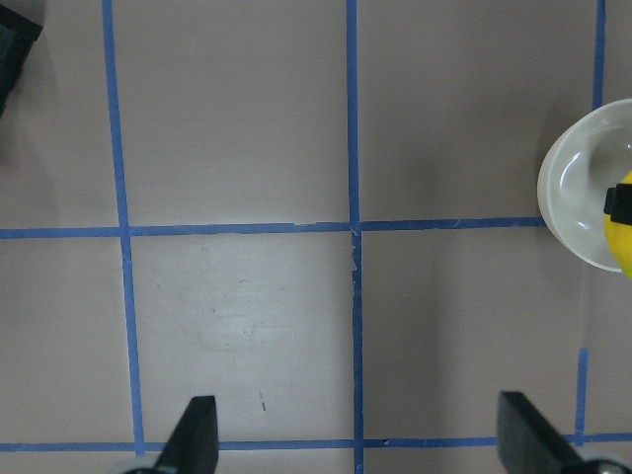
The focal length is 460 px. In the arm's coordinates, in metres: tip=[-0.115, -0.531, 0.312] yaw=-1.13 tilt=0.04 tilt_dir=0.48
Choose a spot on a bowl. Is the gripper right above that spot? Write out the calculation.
Bowl: at (589, 158)
Spot straight below the gripper: (333, 269)
Error right in the picture ≈ 0.261 m
Error up in the picture ≈ 0.108 m
Picture right, in the arm's axes = (cos(yaw), sin(yaw)) = (cos(-1.13), sin(-1.13)) = (0.427, -0.904)
Picture up, in the arm's axes = (-sin(yaw), cos(yaw)) = (0.904, 0.427)
Move = error right × picture right + error up × picture up = 0.261 × (0.427, -0.904) + 0.108 × (0.904, 0.427) = (0.209, -0.190) m
Target = tip + move = (-0.115, -0.531) + (0.209, -0.190) = (0.094, -0.721) m
Length of the move = √(0.209² + (-0.190)²) = 0.282 m
Lined up (within 0.02 m)? 0.282 ≥ 0.02, so no
